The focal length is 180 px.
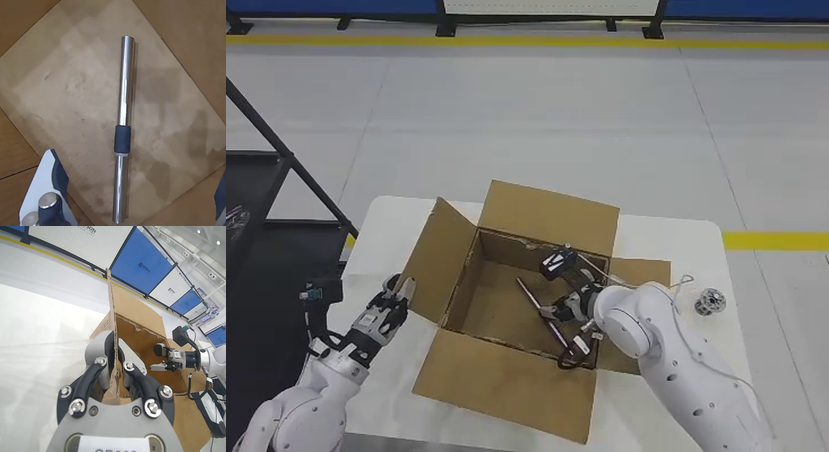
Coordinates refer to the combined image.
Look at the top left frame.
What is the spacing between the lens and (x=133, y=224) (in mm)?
232

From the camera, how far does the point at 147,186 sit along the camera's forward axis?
0.757 ft

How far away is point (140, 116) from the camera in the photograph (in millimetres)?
238

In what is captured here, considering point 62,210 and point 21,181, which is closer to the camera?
point 62,210

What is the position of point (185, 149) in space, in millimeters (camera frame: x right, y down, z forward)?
(92, 48, 221)

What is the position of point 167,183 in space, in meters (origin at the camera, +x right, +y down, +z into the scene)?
(0.069, 0.094, 0.224)

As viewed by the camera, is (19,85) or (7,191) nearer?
(7,191)

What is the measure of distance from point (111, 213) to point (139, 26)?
9.89 inches

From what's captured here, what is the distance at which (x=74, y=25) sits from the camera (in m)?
0.266

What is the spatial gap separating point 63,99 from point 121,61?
0.094 m

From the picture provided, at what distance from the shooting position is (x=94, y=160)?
0.250m

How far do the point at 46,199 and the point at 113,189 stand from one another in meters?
0.169

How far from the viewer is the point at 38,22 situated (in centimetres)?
28.0

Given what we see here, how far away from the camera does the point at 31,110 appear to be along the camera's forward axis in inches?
10.83

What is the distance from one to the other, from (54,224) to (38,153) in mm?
210

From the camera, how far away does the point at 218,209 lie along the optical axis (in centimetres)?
7.5
